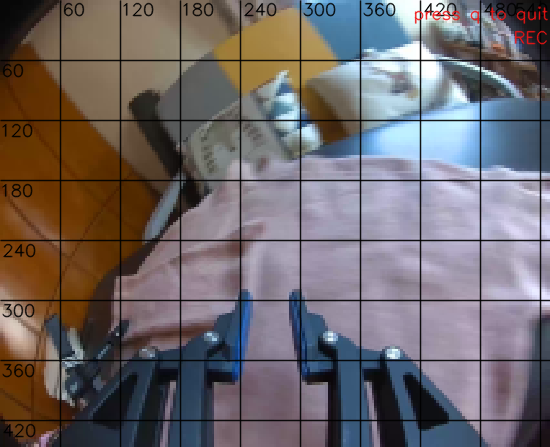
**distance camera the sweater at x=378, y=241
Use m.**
0.144 meters

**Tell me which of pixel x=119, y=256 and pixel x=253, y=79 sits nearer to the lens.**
Pixel x=253, y=79

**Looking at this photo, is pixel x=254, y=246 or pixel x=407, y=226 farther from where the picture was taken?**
Pixel x=254, y=246

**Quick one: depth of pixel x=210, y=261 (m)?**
0.226 meters

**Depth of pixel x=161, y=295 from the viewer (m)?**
0.239 meters

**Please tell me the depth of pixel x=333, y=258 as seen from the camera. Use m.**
0.156 meters

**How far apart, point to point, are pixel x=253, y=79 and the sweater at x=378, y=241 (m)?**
0.731 meters

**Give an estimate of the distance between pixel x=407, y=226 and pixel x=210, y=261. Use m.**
0.196 meters

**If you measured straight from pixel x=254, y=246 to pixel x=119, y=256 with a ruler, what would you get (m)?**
1.117 meters

